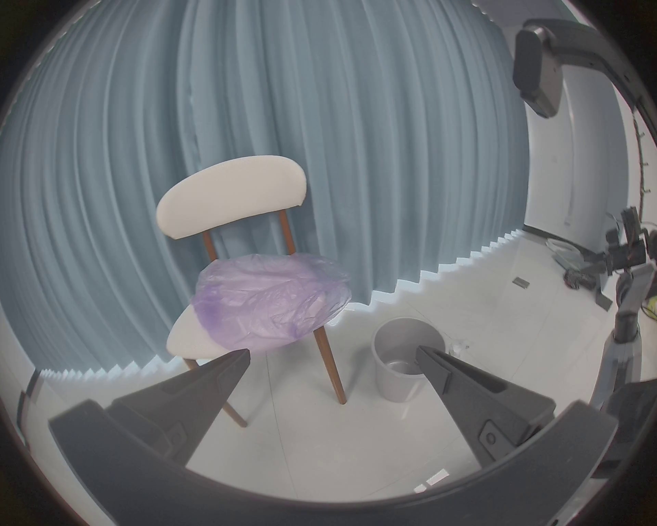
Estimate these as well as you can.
The spot at (355, 148) is how far from the spot at (444, 162)? Measure in centimeters.

57.7 centimetres

Hey, which is nearer the camera, the spot at (444, 162) or the spot at (396, 388)?

the spot at (396, 388)

How far off is the spot at (384, 226) from whoever took this picture? Measure in centimeters.

83.5 centimetres

Determine the additional camera distance of the spot at (429, 274) over the spot at (355, 148). Measure in centimeters.

53.1 centimetres

Tell me the distance between the camera and the spot at (185, 137). Measure in centimeters.

42.2 centimetres

The spot at (415, 265) is how far from the camera? Measure in centimeters.

98.8 centimetres

How far is the spot at (429, 274) away from the spot at (396, 388)? Measure in centimeters.

92.6 centimetres

